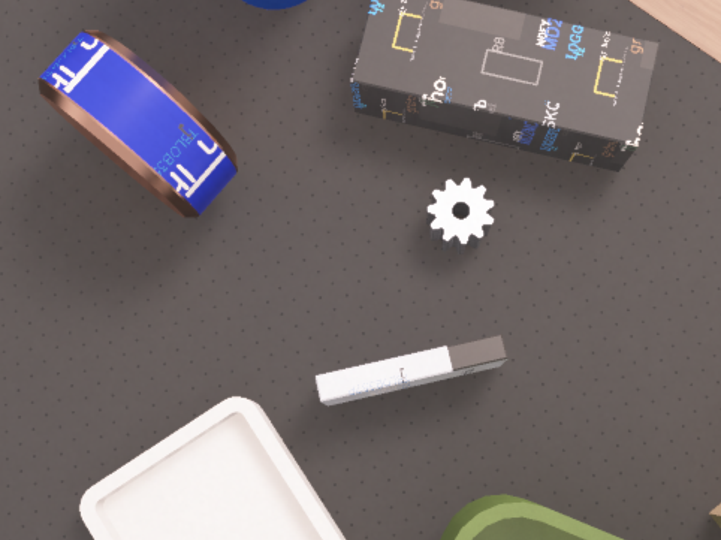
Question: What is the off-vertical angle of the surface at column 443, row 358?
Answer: roughly 90°

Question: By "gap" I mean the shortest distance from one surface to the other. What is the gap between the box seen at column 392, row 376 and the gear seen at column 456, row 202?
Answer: roughly 45 mm

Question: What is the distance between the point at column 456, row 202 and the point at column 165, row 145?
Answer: roughly 130 mm

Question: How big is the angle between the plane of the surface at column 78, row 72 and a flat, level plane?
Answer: roughly 21°

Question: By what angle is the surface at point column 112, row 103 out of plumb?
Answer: roughly 83°

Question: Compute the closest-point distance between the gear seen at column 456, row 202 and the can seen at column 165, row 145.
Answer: roughly 86 mm

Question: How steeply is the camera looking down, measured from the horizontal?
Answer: roughly 78°

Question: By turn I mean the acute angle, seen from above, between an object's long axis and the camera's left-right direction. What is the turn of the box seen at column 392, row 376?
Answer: roughly 12°

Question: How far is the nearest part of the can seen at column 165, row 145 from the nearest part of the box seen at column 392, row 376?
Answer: roughly 88 mm

